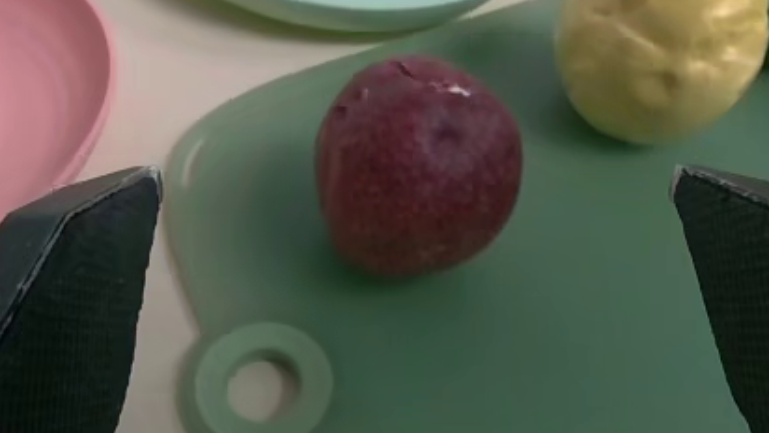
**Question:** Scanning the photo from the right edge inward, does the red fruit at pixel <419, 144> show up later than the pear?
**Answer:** Yes

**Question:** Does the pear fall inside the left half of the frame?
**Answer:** No

